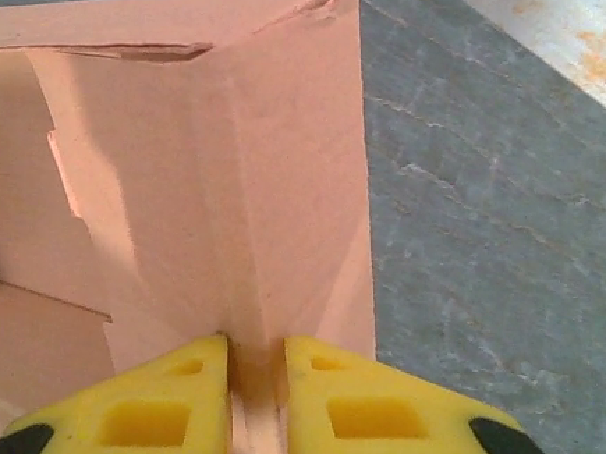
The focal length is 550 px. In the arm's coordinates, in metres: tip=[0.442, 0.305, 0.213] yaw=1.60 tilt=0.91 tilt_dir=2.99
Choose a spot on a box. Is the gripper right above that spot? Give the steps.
Box: pixel (223, 146)
Where the gripper would land: (257, 360)
Error right in the picture ≈ -0.011 m
Error up in the picture ≈ 0.026 m
Picture right, in the arm's axes = (cos(yaw), sin(yaw)) = (cos(1.60), sin(1.60)) = (-0.029, 1.000)
Picture up, in the arm's axes = (-sin(yaw), cos(yaw)) = (-1.000, -0.029)
Move = error right × picture right + error up × picture up = -0.011 × (-0.029, 1.000) + 0.026 × (-1.000, -0.029) = (-0.026, -0.012) m
New position = tip + move = (0.442, 0.305) + (-0.026, -0.012) = (0.416, 0.293) m
Length of the move = √((-0.026)² + (-0.012)²) = 0.029 m
Lined up (within 0.02 m)? 0.029 ≥ 0.02, so no
